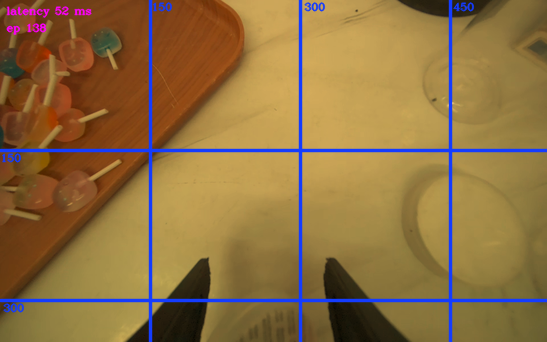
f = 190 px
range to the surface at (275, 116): 13.5 centimetres.
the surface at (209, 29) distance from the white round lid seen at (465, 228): 21.0 centimetres.
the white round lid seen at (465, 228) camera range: 10.5 centimetres.
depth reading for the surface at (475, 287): 10.4 centimetres.
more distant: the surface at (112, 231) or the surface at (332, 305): The surface at (112, 231).
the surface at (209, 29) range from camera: 15.3 centimetres.
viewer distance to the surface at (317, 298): 10.5 centimetres.
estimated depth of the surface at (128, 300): 10.9 centimetres.
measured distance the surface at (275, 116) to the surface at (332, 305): 10.6 centimetres.
